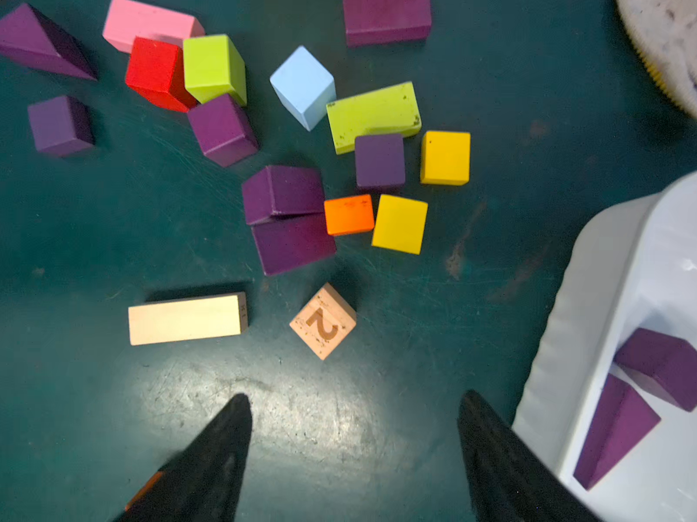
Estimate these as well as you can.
Input: Less than 41 cm from the camera: is that where the purple block at pixel (668, 368) is? Reply YES or NO.
Output: YES
Input: Taking 8 cm as the threshold, is the purple wedge at pixel (615, 429) beyond it from the camera? Reply YES or NO.
Output: YES
Input: Please compute the straight-line distance between the purple cube at pixel (379, 160) and the purple wedge at pixel (615, 429).
Output: 20.2 cm
Input: Need depth of the purple cube at pixel (379, 160) from the camera.
Output: 17.9 cm
Input: I want to know how far the white storage bin at pixel (585, 280) is from the camera.
Output: 17.3 cm
Input: Estimate how far from the lens the numbered wooden cube at pixel (323, 322) is.
Output: 18.1 cm
